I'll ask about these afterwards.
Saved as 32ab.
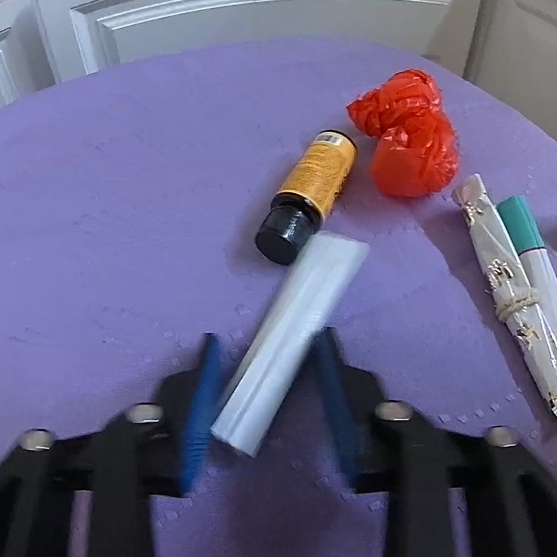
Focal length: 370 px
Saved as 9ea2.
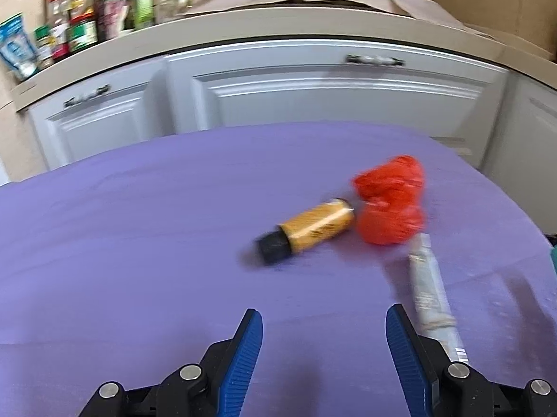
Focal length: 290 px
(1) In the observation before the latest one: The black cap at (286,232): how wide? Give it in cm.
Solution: roughly 1.8 cm
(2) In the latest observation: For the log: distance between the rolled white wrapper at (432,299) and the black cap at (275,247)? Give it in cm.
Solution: 10.1 cm or so.
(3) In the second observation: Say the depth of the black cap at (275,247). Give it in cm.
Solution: I'd estimate 18.4 cm.
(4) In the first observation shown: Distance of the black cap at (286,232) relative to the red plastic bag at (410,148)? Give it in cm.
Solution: I get 6.8 cm.
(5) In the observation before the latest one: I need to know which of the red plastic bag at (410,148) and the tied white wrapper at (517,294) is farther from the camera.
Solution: The red plastic bag is deeper.
